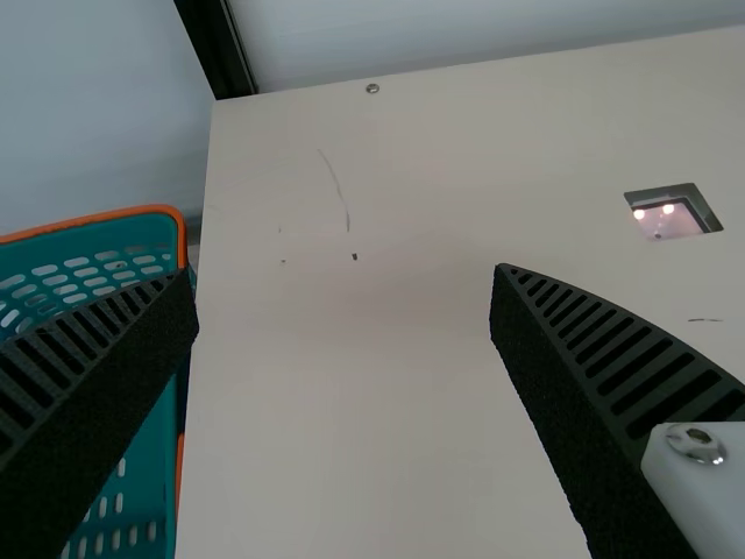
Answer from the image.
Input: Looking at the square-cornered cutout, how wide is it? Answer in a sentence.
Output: It measures about 2.5 in.
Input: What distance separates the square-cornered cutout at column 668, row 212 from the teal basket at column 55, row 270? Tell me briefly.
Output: 23.9 in
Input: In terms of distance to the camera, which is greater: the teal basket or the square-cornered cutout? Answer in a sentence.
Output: The teal basket is deeper.
